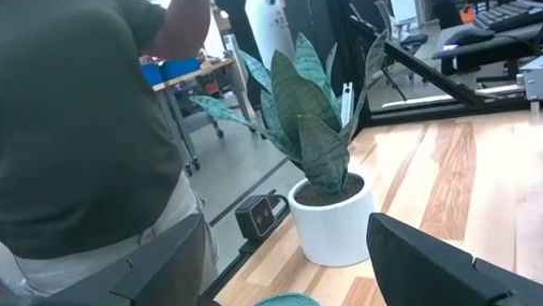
What distance is the white pot located at (332, 223) from the camera at?
Around 360 mm.
Distance of the point at (13, 146) from the lens?
Around 390 mm.
what is distance of the green shirt located at (38, 132) to the camera
Around 400 mm.
From the camera's point of view, is the point at (220, 286) or the point at (493, 257) farther away?
The point at (220, 286).
How do the point at (204, 168) and the point at (337, 128) compare, which is closer to the camera?
The point at (337, 128).
